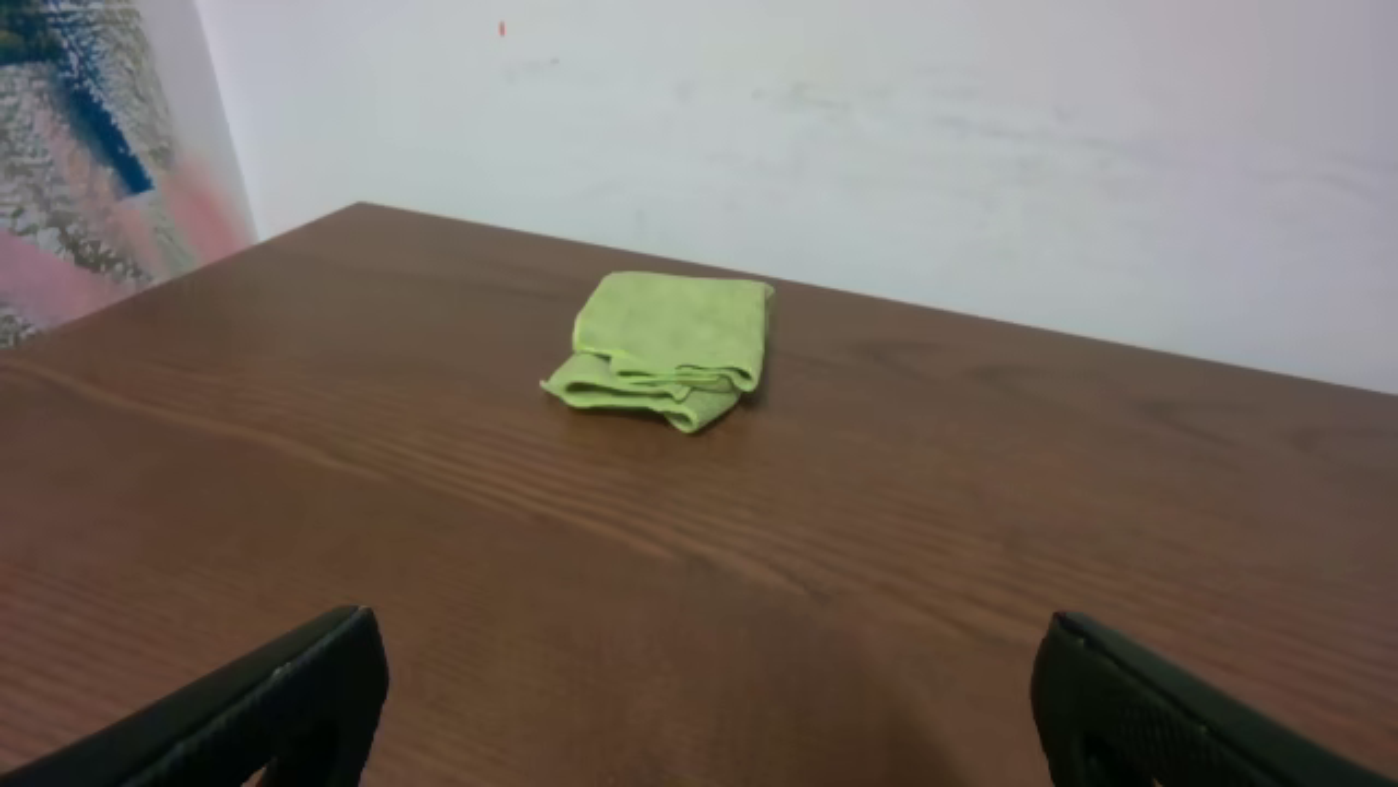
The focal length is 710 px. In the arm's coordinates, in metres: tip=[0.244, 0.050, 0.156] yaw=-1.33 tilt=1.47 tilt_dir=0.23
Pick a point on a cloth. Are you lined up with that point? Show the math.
Cloth: pixel (660, 346)
Spot straight below the gripper: below the image
Error right in the image ~ -0.015 m
Error up in the image ~ 0.332 m
Image right, in the arm's axes = (cos(yaw), sin(yaw)) = (cos(-1.33), sin(-1.33)) = (0.238, -0.971)
Image up, in the arm's axes = (-sin(yaw), cos(yaw)) = (0.971, 0.238)
Move = error right * image right + error up * image up = -0.015 * (0.238, -0.971) + 0.332 * (0.971, 0.238) = (0.319, 0.094) m
Target = tip + move = (0.244, 0.050) + (0.319, 0.094) = (0.563, 0.144) m
Distance to move = sqrt(0.319**2 + 0.094**2) = 0.333 m
Lined up (within 0.02 m)? 0.333 >= 0.02, so no
